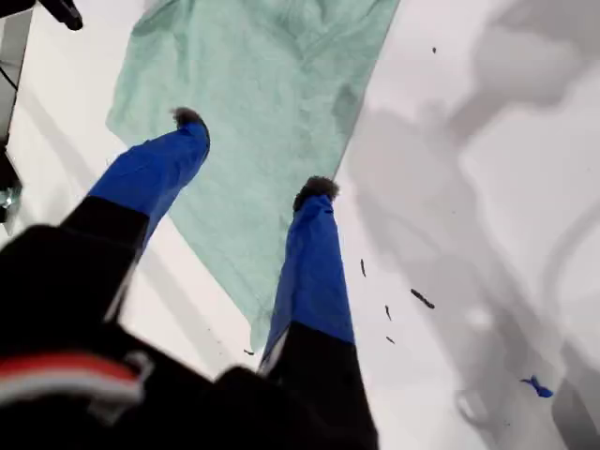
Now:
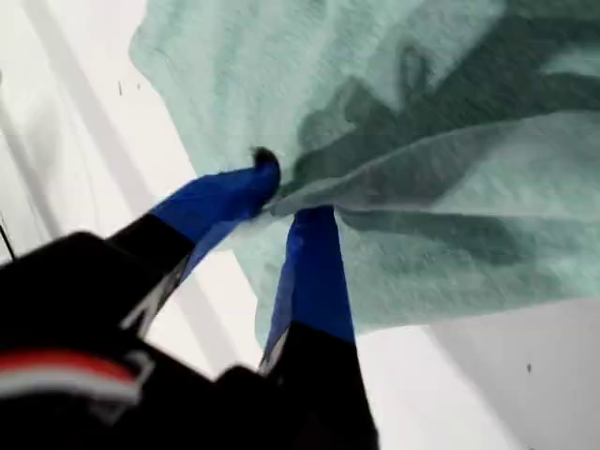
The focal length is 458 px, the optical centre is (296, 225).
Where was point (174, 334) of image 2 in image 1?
[141, 295]
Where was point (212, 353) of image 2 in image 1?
[166, 292]
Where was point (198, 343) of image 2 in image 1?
[157, 291]
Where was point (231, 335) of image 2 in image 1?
[176, 268]
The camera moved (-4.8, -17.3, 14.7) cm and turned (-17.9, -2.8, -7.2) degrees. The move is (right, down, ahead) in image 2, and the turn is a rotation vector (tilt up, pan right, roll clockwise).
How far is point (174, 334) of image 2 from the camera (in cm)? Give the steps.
In image 1: (141, 295)
Lens distortion: small
Without the rotation = (141, 295) rotated by (17.9, 2.8, 7.2) degrees = (166, 133)
Shift in y = 133 - 334 = -201 px
Pixels from centre = 133 - 225 = -92 px
Depth = (focal length * move down - pixels from centre * move ahead) / shift = (458 * (-17.3) - (-92) * 14.7) / (-201) = (-7923.4 - (-1352.4)) / (-201) = -6571 / (-201) = 32.7 cm
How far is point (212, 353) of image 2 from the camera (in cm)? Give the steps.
In image 1: (166, 292)
Lens distortion: small
Without the rotation = (166, 292) rotated by (17.9, 2.8, 7.2) degrees = (191, 133)
Shift in y = 133 - 353 = -220 px
Pixels from centre = 133 - 225 = -92 px
Depth = (focal length * move down - pixels from centre * move ahead) / shift = (458 * (-17.3) - (-92) * 14.7) / (-220) = (-7923.4 - (-1352.4)) / (-220) = -6571 / (-220) = 29.9 cm
